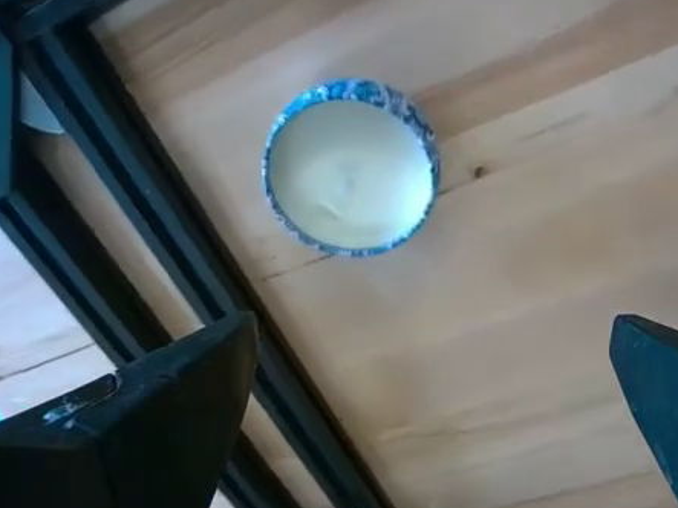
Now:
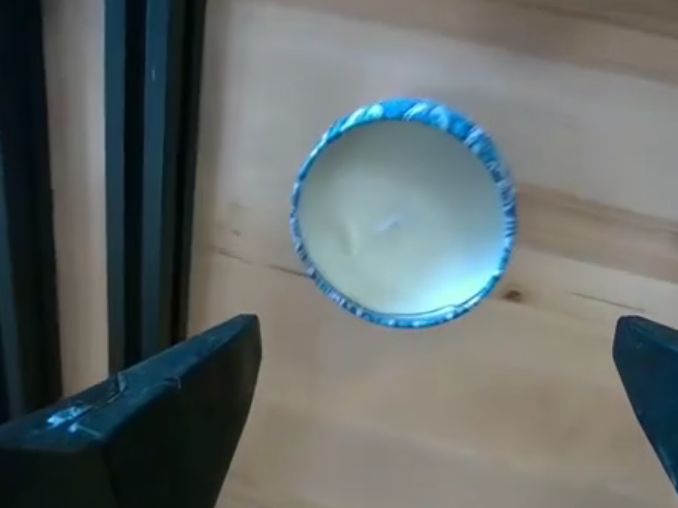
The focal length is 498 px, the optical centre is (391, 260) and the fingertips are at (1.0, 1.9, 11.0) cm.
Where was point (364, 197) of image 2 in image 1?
[320, 178]
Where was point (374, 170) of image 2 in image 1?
[313, 156]
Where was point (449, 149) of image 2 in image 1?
[341, 109]
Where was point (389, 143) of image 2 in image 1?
[306, 132]
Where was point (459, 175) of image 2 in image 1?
[362, 120]
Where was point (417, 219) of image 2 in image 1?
[360, 168]
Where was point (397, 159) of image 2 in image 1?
[320, 139]
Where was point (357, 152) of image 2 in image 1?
[293, 152]
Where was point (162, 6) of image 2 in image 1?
[126, 146]
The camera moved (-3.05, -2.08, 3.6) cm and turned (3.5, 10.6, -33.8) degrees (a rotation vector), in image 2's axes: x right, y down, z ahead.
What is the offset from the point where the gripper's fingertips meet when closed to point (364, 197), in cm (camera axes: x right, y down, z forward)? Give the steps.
Match in image 1: (320, 178)
Lens distortion: small
Without the rotation = (320, 178) rotated by (-3.5, -10.6, 33.8) degrees = (281, 152)
Parallax in x = 281 - 364 = -83 px
Pixels from centre = 281 - 391 = -110 px
Depth = (focal length · move right - pixels from centre · move ahead) / parallax = (498 · (-3.05) - (-110) · 3.6) / (-83) = (-1518.9 - (-396)) / (-83) = -1122.9 / (-83) = 13.5 cm
Right of the camera = (x - centre x) · depth / focal length = (364 - 391) · 13.5 / 498 = -0.7 cm
Down from the camera = (y - centre y) · depth / focal length = (197 - 260) · 13.5 / 498 = -1.7 cm
Offset = (right, down, depth) - fingertips = (-0.7, -1.7, 13.5) - (1.0, 1.9, 11.0) = (-1.7, -3.6, 2.5) cm
Between the fingers? no
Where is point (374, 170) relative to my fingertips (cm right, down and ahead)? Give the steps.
Match in image 1: (313, 156)
Lens distortion: small
Without the rotation = (313, 156) rotated by (-3.5, -10.6, 33.8) degrees = (287, 130)
Parallax in x = 287 - 374 = -87 px
Pixels from centre = 287 - 391 = -104 px
Depth = (focal length · move right - pixels from centre · move ahead) / parallax = (498 · (-3.05) - (-104) · 3.6) / (-87) = (-1518.9 - (-374.4)) / (-87) = -1144.5 / (-87) = 13.2 cm
Right of the camera = (x - centre x) · depth / focal length = (374 - 391) · 13.2 / 498 = -0.5 cm
Down from the camera = (y - centre y) · depth / focal length = (170 - 260) · 13.2 / 498 = -2.4 cm
Offset = (right, down, depth) - fingertips = (-0.5, -2.4, 13.2) - (1.0, 1.9, 11.0) = (-1.5, -4.3, 2.2) cm
Between the fingers? no
